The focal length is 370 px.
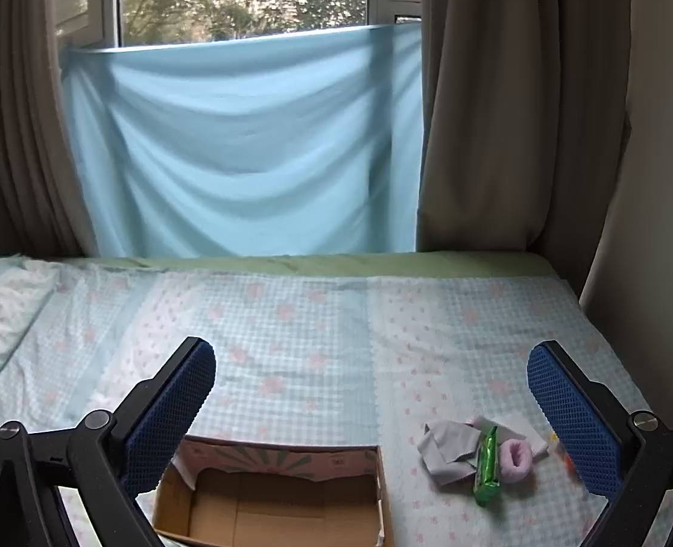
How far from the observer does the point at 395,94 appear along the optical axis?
100.3cm

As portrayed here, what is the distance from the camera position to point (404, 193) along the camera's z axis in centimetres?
116.4

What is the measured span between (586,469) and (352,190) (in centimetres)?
116.4

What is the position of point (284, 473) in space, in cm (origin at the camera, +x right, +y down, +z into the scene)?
(-9.1, 32.6, 53.8)

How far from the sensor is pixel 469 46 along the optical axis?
706 millimetres

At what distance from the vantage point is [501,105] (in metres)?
0.769

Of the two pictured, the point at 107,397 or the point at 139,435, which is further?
the point at 107,397

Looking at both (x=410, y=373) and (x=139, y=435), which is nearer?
(x=139, y=435)

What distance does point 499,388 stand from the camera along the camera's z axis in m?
0.649

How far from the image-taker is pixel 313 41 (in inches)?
36.20

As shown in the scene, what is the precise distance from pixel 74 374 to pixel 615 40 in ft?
5.167

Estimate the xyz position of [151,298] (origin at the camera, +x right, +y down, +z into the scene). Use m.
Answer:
(-0.507, 0.078, 0.925)

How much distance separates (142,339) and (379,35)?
1.030 meters

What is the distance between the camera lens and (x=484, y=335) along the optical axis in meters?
0.766

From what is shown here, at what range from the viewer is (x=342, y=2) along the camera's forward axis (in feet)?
2.852

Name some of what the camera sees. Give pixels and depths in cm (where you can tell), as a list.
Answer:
- bed (313, 325): 83.5 cm
- grey cloth (449, 449): 52.7 cm
- open cardboard box (277, 500): 50.6 cm
- green packet (486, 464): 47.3 cm
- pink fluffy ring (517, 461)
- blue cloth (247, 151): 111.2 cm

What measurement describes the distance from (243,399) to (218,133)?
81.3 centimetres

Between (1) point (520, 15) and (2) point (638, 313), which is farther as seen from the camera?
(2) point (638, 313)
